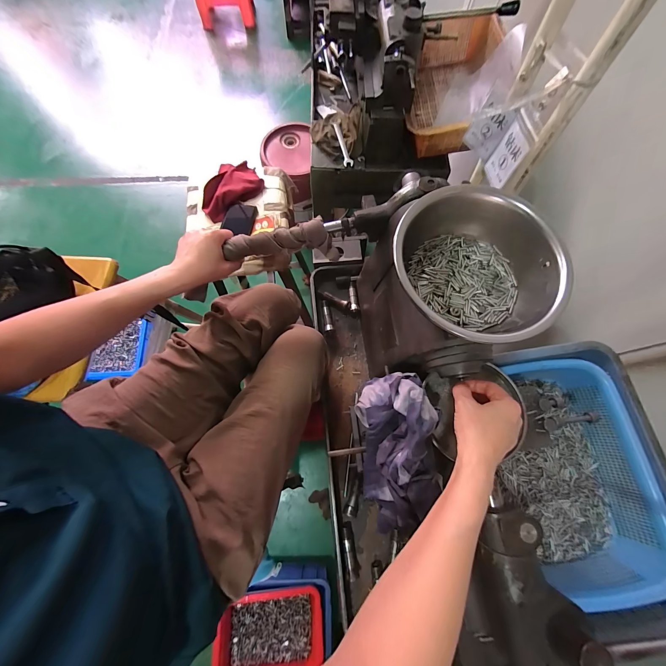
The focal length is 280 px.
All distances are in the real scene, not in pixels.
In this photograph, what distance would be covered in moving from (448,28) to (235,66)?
1957 mm

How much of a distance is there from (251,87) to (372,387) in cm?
255.4

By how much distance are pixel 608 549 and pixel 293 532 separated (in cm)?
96.3

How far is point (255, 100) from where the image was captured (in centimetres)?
206.4

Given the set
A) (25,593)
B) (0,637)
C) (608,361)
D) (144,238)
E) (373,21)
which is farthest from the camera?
(144,238)

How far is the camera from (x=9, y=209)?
1.497 metres

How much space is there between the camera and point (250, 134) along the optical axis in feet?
7.345

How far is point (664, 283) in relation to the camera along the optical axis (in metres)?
0.499

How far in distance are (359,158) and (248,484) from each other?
2.523ft

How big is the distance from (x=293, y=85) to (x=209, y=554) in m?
2.715

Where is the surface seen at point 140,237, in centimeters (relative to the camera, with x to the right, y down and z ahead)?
(-105.6, -52.3, 154.1)

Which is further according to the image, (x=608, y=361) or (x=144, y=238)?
(x=144, y=238)

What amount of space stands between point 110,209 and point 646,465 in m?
2.256

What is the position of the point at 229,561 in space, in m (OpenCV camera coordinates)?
(-0.130, 0.288, 0.354)

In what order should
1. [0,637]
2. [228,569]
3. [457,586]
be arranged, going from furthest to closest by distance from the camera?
[228,569]
[457,586]
[0,637]

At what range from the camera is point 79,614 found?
163 millimetres

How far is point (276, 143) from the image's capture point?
49.86 inches

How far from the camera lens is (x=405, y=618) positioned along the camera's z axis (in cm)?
21.3

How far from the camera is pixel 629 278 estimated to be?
537 mm

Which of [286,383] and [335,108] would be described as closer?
[286,383]

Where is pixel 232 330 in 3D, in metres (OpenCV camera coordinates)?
(-0.166, -0.004, 0.464)

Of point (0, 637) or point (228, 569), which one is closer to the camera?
point (0, 637)

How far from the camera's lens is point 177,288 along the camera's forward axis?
1.275 feet
